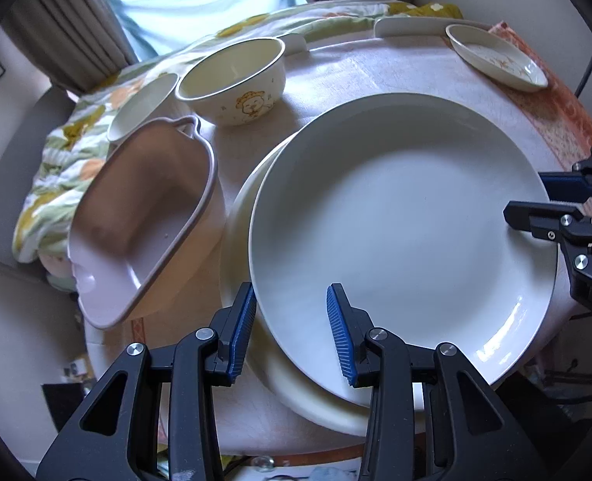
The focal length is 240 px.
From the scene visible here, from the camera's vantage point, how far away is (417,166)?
0.482 feet

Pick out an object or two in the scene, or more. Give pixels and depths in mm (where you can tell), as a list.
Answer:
- cream plate (311,403): 95 mm
- pink handled dish (149,209): 218 mm
- small white bowl (145,104): 253 mm
- cream cartoon bowl (234,81)
- large white plate (401,224): 141 mm

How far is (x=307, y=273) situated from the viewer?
13.2 centimetres

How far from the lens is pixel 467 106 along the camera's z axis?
0.571 feet

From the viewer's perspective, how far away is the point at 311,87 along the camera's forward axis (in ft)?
0.748

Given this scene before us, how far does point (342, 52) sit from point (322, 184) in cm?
23.3

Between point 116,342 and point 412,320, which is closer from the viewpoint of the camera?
point 412,320

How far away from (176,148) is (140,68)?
1.414 m

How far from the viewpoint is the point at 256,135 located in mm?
219

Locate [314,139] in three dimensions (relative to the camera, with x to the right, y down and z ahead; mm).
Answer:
(12, -65, 145)

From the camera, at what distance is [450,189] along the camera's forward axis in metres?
0.136

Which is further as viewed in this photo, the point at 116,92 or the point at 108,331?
the point at 116,92

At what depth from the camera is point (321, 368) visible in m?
0.100

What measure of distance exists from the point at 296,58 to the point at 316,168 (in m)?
0.220

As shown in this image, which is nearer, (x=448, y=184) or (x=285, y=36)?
(x=448, y=184)

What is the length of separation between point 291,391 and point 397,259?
0.313ft

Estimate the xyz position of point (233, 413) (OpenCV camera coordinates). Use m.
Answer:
(-0.045, 0.129, 0.137)

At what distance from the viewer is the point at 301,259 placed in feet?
0.441
